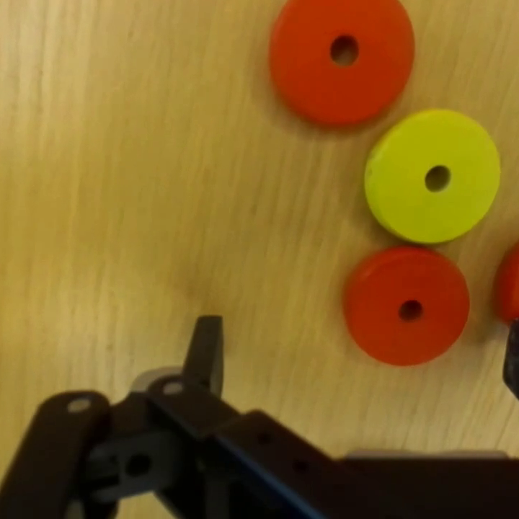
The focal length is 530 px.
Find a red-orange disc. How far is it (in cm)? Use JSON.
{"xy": [406, 296], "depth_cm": 15.4}
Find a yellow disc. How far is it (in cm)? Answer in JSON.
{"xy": [432, 181], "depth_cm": 14.7}
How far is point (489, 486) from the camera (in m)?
0.089
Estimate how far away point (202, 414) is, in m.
0.105
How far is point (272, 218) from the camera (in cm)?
15.4
